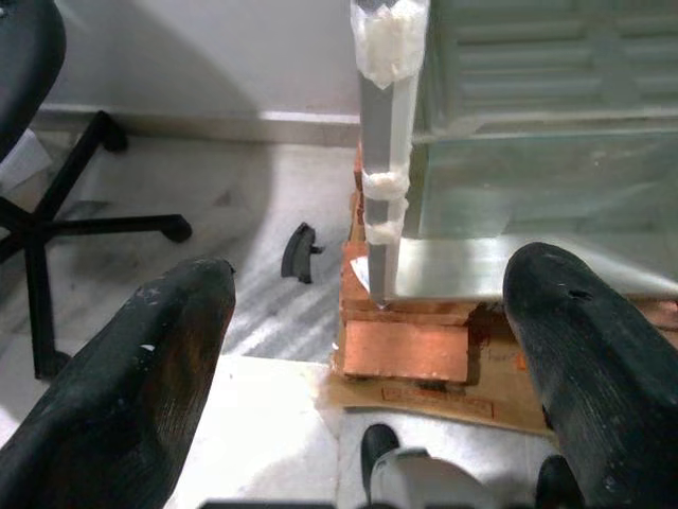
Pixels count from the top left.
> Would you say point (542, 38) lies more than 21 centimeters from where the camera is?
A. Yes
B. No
A
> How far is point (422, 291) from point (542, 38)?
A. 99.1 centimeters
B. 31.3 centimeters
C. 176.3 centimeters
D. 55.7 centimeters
B
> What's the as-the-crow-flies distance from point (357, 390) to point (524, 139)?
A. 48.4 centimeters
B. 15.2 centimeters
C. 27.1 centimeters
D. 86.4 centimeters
A
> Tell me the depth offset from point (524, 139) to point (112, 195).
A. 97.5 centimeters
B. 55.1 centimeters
B
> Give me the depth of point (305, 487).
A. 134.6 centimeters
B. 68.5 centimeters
B
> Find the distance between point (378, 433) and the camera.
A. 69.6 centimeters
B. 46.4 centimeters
A
